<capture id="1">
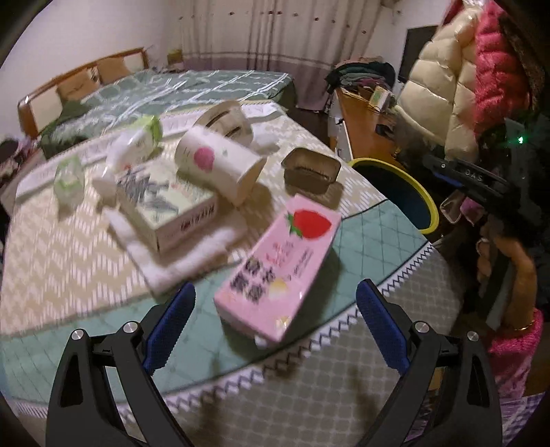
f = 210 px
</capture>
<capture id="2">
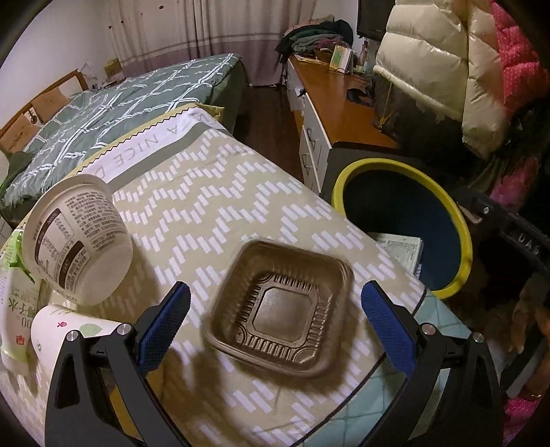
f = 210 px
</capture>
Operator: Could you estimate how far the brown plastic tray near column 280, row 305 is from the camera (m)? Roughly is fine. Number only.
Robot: 0.12
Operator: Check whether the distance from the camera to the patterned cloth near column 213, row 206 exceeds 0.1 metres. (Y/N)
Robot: Y.
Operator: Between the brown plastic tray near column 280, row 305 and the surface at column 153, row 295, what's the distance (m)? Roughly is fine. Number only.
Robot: 0.09
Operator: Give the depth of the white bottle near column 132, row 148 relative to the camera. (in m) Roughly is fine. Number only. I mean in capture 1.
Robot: 0.23
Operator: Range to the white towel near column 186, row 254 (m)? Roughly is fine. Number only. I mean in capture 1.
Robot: 0.17
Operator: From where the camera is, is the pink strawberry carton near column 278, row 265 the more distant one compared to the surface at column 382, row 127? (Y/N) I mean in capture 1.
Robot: N.
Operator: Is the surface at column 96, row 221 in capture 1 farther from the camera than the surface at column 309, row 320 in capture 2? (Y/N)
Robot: Y.
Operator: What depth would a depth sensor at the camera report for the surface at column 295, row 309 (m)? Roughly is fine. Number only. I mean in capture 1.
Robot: 0.13
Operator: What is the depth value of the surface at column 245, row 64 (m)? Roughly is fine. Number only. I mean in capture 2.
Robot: 2.07
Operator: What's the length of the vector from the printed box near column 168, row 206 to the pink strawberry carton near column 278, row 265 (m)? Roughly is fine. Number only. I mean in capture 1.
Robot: 0.11
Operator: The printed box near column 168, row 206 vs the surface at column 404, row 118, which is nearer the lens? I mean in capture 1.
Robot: printed box near column 168, row 206
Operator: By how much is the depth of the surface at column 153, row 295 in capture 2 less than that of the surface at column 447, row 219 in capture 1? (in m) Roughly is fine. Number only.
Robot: 0.30
